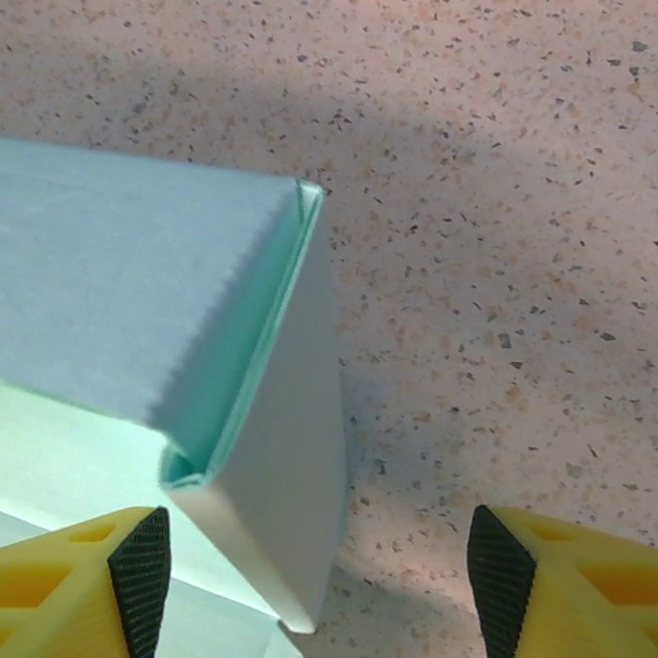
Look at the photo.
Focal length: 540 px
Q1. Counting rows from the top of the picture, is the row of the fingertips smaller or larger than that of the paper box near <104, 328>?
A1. Larger.

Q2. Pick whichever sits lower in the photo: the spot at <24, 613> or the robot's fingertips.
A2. The spot at <24, 613>.

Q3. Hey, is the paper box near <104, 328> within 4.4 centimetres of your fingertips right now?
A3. No.

